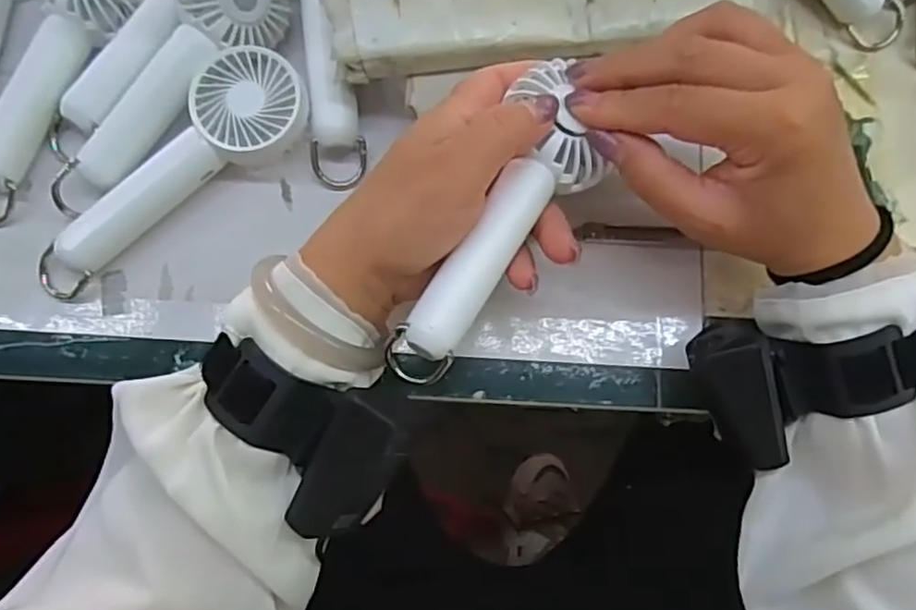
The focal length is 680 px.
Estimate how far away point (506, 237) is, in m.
0.283
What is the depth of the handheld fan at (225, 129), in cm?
34.9
